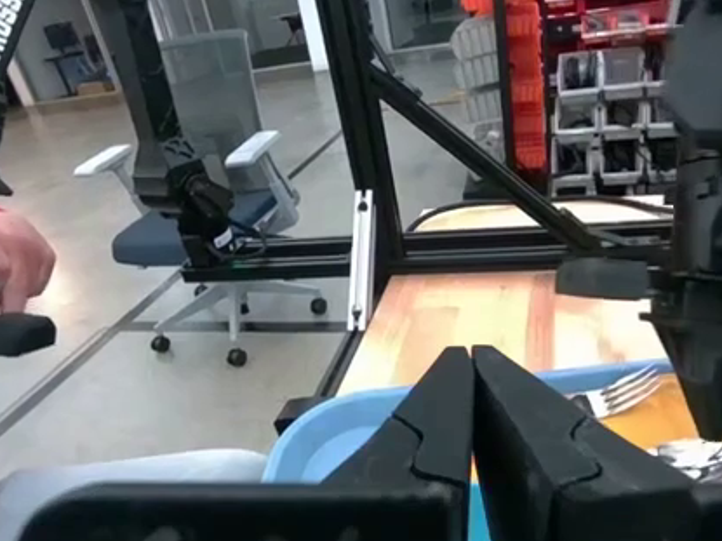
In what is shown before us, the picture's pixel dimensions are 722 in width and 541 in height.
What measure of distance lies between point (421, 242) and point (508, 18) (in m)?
1.985

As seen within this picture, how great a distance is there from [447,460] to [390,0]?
17.744ft

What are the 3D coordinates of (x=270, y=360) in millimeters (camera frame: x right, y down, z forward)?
(-314, 320, 2017)

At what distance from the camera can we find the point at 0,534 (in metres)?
0.631

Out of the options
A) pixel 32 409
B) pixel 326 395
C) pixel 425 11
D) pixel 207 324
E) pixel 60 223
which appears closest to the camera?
pixel 326 395

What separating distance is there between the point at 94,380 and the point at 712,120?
2.273m

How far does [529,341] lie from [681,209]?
0.228 meters

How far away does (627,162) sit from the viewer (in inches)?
80.92

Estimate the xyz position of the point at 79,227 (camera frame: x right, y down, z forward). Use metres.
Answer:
(-1.798, -0.279, 3.756)

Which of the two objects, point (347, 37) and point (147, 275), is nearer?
point (347, 37)

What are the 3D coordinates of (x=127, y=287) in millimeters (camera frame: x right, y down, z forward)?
(-1126, 85, 2833)

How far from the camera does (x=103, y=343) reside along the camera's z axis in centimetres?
237.8

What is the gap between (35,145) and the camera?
18.265 feet

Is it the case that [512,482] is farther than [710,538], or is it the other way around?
[512,482]

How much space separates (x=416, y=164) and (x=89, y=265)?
1906 millimetres

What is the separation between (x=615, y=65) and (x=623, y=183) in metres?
0.435

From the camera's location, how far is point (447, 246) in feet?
2.173

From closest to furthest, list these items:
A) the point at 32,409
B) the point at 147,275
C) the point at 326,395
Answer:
the point at 326,395 < the point at 32,409 < the point at 147,275

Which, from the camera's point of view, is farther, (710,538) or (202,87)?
(202,87)

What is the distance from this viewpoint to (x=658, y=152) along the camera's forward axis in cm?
198.5

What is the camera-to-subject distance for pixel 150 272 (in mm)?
2928

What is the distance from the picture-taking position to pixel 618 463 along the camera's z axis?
0.193 ft

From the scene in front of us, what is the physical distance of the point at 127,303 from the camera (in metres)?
2.677
